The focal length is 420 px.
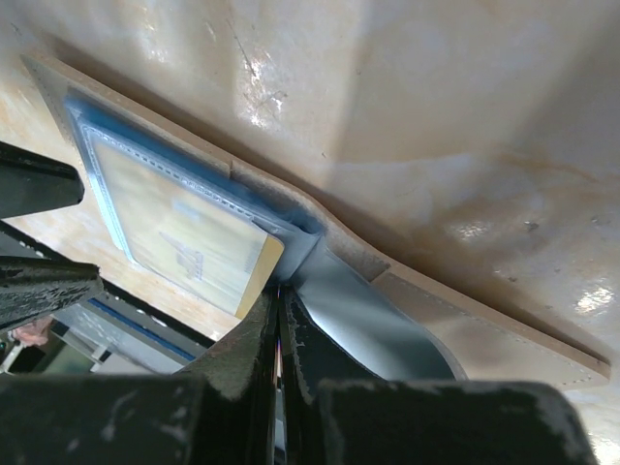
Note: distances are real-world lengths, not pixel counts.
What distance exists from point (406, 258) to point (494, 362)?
0.040 m

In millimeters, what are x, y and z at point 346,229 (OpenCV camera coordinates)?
(8, -1, 97)

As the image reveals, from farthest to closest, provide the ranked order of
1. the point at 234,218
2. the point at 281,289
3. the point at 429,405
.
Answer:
the point at 281,289 → the point at 234,218 → the point at 429,405

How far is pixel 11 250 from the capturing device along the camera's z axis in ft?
1.286

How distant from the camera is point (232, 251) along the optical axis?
0.118 m

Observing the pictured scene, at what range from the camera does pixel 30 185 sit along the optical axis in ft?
0.367

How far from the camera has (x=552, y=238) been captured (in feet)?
0.253

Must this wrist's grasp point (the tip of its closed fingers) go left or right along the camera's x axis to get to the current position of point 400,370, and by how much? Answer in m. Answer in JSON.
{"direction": "right", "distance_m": 0.037}

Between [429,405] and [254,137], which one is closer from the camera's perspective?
[429,405]

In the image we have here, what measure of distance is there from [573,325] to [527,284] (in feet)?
0.051

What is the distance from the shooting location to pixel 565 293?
0.087m

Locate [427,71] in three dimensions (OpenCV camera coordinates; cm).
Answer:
(1.7, -2.4, 6.2)

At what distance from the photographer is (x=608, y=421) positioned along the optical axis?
0.396ft

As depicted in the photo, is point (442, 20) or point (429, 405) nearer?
point (429, 405)

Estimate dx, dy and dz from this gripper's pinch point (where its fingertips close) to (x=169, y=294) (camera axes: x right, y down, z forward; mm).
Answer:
(-74, 16, 100)

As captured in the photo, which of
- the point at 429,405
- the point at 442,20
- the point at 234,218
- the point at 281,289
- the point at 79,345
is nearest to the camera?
the point at 429,405

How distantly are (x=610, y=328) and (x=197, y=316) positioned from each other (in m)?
0.216

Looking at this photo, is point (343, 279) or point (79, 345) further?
point (79, 345)

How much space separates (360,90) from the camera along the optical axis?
70 millimetres

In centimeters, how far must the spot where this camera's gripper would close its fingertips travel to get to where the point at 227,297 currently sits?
2.2

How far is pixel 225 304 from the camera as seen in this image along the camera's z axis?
165 millimetres

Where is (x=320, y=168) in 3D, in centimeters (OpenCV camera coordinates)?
(0.2, -1.4, 9.1)

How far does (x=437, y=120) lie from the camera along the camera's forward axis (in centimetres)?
6.8

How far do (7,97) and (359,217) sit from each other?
126 millimetres

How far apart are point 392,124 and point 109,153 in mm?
72

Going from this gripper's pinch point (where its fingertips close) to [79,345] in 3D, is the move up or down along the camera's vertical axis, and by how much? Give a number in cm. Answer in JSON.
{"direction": "down", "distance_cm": 21.9}

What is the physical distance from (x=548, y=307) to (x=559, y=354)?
0.013m
